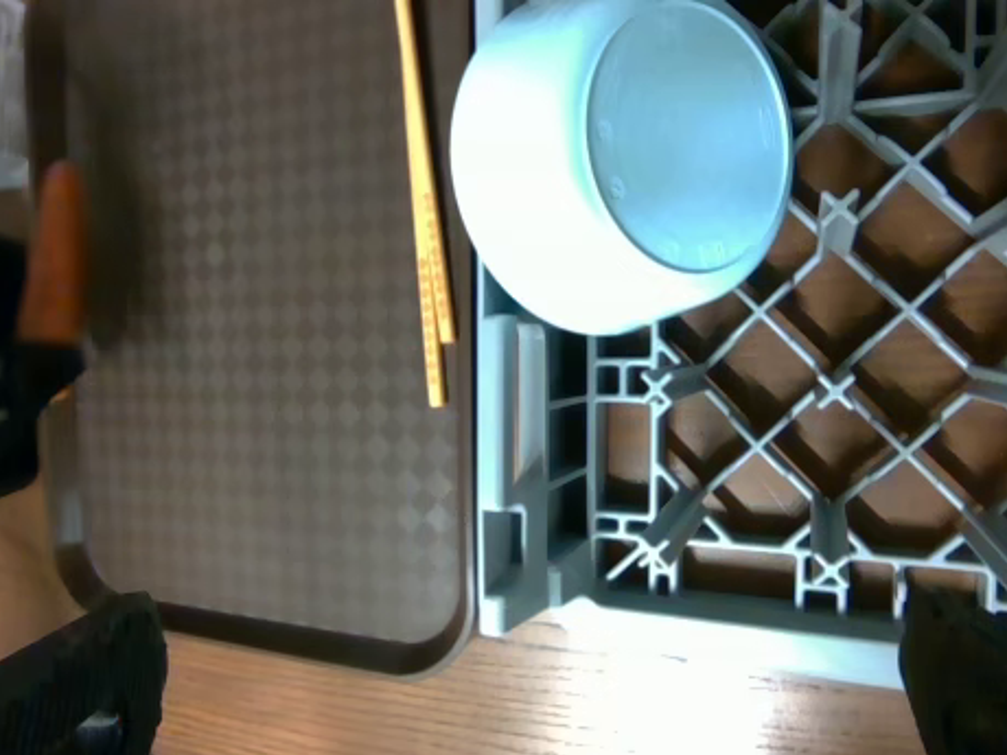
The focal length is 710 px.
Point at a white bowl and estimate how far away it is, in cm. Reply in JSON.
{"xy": [622, 121], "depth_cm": 19.7}
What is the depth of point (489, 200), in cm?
21.6
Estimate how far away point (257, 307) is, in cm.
39.2
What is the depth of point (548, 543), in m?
0.291
